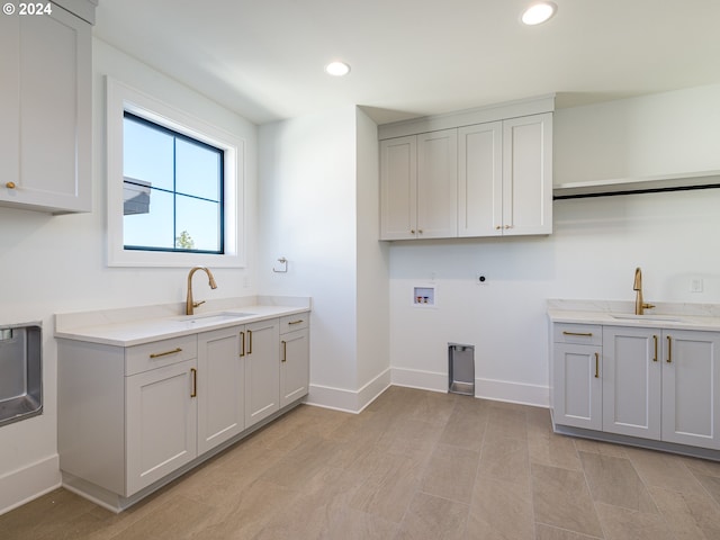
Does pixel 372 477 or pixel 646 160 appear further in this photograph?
pixel 646 160

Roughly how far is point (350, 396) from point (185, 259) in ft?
5.78

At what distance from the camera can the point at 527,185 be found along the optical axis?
2.91 meters

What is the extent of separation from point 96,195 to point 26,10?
2.97ft

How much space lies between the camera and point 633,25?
1.98m

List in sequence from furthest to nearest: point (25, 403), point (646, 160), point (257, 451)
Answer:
point (646, 160), point (257, 451), point (25, 403)

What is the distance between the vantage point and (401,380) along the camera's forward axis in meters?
3.63

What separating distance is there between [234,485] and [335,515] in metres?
0.64

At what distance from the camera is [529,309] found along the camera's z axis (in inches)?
124

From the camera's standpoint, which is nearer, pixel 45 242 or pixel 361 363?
pixel 45 242

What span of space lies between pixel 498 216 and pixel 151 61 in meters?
2.87

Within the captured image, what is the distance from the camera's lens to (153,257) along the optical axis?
245cm

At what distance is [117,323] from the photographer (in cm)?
217

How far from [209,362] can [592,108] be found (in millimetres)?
3640

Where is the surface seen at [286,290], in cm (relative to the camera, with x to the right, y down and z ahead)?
(-70, 20, 327)

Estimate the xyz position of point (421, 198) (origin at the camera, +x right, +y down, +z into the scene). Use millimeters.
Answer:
(587, -684, 3314)

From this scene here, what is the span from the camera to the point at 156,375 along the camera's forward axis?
1.82 m

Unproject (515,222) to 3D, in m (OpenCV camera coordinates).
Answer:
(1.33, -0.41, 2.95)

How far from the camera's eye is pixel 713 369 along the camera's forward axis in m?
2.20

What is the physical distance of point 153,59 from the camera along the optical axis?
7.63 feet

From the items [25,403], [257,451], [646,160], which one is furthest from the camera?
[646,160]

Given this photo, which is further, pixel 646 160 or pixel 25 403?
pixel 646 160

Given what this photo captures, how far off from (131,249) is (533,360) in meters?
3.39
